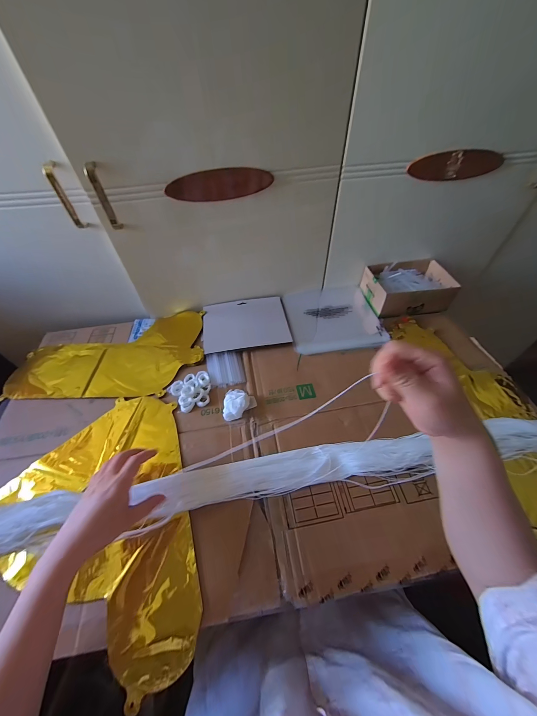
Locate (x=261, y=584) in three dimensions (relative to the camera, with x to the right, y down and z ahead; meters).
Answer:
(-0.009, 0.298, 0.342)

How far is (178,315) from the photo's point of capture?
66.9cm

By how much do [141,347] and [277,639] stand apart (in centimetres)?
57.3

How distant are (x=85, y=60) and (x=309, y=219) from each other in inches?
19.72

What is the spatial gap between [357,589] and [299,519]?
0.341ft

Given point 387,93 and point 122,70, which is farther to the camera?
point 387,93

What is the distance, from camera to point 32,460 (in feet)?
1.46

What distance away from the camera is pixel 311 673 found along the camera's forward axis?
0.32 m

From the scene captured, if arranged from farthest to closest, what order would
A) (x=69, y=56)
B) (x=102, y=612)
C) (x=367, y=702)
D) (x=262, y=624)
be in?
1. (x=69, y=56)
2. (x=262, y=624)
3. (x=102, y=612)
4. (x=367, y=702)

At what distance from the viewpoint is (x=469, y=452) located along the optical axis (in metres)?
0.24

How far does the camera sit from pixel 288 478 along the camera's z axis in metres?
0.40

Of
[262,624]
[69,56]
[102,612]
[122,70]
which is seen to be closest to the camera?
[102,612]

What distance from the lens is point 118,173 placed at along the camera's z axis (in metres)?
0.57

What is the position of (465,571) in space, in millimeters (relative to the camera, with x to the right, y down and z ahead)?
(225, 244, 297)

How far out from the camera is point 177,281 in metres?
0.66

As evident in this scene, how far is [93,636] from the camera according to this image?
1.010 feet

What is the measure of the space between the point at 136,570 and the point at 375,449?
15.08 inches

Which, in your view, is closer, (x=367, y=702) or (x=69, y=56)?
(x=367, y=702)

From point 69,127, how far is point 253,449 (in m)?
0.69

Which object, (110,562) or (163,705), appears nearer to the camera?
(110,562)

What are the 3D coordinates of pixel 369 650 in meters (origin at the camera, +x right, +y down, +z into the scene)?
(0.140, 0.405, 0.360)

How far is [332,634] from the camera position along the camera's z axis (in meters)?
0.38

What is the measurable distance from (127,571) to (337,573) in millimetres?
281
